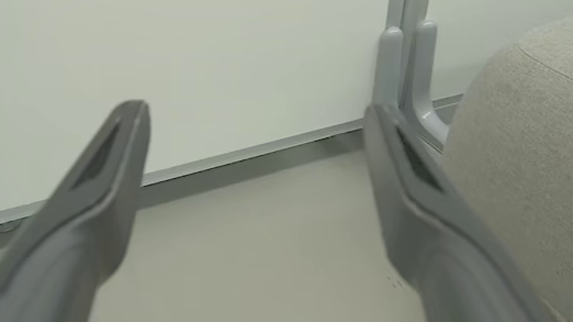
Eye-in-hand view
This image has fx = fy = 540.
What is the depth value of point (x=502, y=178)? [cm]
58 centimetres or so.
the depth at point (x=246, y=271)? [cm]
Around 73 centimetres.
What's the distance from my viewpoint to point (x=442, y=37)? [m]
About 0.87 metres.
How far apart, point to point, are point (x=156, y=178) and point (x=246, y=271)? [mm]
It comes to 180 millimetres.
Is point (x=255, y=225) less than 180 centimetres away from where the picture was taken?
Yes
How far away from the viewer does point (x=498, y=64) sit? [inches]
Approximately 23 inches.
